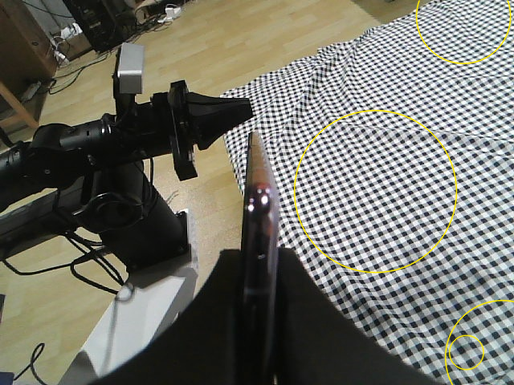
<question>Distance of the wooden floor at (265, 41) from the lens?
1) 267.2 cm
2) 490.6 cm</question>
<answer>1) 267.2 cm</answer>
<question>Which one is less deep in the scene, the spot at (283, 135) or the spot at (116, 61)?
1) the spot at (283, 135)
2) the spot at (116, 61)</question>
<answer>2) the spot at (116, 61)</answer>
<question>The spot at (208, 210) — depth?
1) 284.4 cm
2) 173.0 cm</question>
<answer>2) 173.0 cm</answer>
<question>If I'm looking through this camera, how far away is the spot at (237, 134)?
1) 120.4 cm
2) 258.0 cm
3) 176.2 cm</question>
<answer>1) 120.4 cm</answer>
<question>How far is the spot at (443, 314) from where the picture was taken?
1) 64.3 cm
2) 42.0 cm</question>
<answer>1) 64.3 cm</answer>
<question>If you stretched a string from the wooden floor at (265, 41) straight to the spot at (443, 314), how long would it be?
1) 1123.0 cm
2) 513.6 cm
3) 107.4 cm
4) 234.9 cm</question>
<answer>4) 234.9 cm</answer>
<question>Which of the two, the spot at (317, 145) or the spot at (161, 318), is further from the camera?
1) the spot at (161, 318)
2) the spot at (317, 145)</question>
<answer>2) the spot at (317, 145)</answer>
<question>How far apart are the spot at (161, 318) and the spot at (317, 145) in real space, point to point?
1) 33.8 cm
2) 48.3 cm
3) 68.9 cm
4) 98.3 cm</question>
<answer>3) 68.9 cm</answer>
